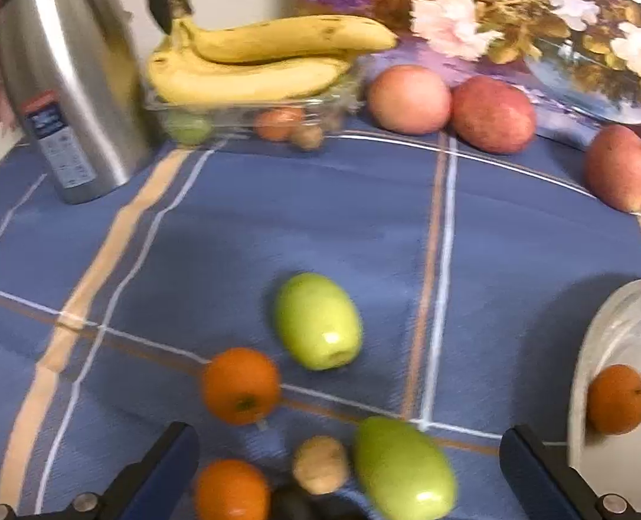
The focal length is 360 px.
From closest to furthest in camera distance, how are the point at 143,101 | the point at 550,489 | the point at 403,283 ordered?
the point at 550,489 → the point at 403,283 → the point at 143,101

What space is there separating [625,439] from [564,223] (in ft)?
0.541

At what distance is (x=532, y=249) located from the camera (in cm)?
21.8

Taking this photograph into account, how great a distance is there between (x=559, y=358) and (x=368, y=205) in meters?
0.158

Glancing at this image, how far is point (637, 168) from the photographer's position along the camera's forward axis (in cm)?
21.2

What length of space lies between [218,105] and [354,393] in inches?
9.14

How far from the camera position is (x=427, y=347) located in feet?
0.592

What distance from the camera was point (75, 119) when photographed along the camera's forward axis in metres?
0.228

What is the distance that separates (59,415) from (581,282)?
350 mm

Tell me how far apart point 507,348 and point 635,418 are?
0.283ft

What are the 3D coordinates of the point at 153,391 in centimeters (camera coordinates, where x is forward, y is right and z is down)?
(17.2, -9.2, 6.8)

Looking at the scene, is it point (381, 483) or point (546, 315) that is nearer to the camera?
point (381, 483)

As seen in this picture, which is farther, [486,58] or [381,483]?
[486,58]

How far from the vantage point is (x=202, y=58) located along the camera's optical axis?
11.32 inches

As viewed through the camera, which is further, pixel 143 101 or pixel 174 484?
pixel 143 101

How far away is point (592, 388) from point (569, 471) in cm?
11.7

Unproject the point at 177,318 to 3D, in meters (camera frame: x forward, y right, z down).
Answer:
(0.199, -0.084, 0.032)

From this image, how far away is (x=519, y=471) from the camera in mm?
78

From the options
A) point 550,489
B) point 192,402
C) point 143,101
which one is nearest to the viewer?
point 550,489

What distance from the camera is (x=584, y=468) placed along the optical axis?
0.128 m

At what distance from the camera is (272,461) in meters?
0.149

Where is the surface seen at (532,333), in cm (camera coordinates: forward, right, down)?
(18.1, 12.2, 3.9)

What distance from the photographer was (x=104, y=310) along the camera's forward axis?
20.7cm
